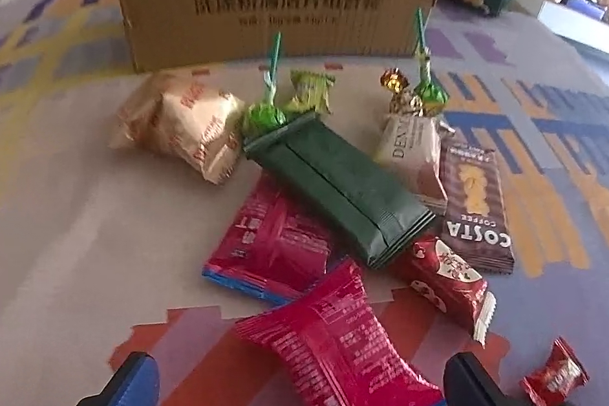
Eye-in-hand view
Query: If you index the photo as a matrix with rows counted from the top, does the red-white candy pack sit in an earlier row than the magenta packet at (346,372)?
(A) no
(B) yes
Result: B
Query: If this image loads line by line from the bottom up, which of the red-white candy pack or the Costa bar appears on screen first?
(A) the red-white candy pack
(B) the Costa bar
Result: A
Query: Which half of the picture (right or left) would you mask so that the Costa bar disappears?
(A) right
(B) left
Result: A
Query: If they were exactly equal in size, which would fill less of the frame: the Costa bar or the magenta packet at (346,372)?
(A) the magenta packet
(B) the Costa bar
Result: B
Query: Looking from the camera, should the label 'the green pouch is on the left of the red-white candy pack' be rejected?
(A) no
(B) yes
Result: A
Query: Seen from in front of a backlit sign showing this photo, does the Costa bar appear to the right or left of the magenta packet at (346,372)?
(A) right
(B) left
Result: A
